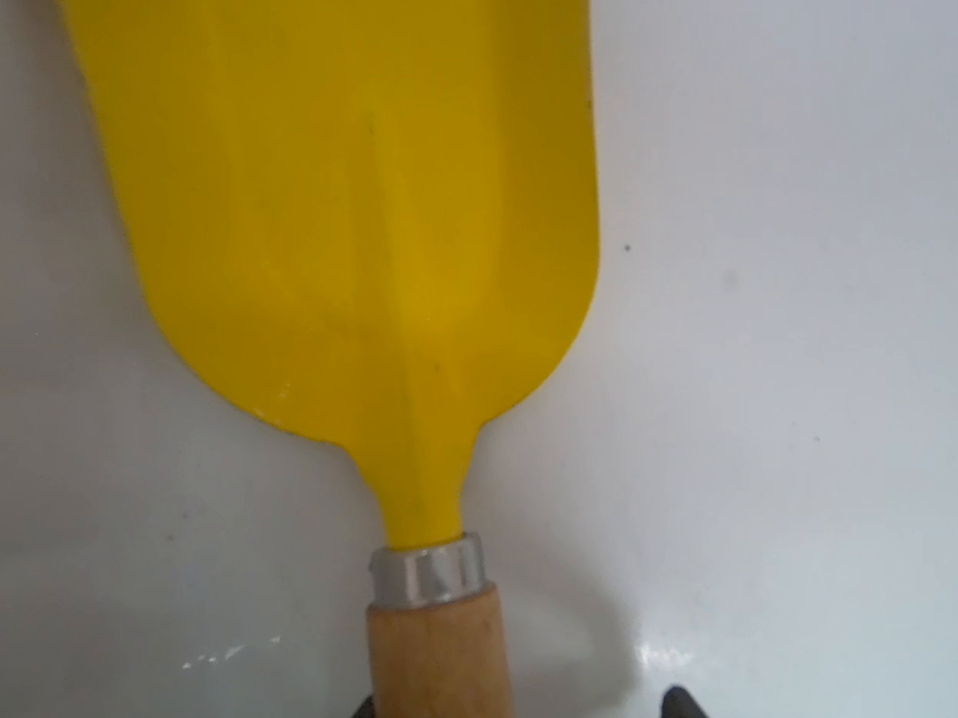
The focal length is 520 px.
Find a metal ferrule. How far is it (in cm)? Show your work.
Location: (430, 576)
Edges: (373, 583), (483, 563)
Apparent size = √((483 - 373)² + (583 - 563)²) = 112 px
True size ≈ 1.6 cm
Distance from the camera = focal length · true size / apparent size = 520 · 1.6 / 112 = 7.4 cm
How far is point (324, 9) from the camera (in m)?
0.07
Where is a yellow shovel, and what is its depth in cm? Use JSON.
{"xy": [344, 114], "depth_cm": 7.5}
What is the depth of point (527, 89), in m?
0.08
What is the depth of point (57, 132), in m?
0.07
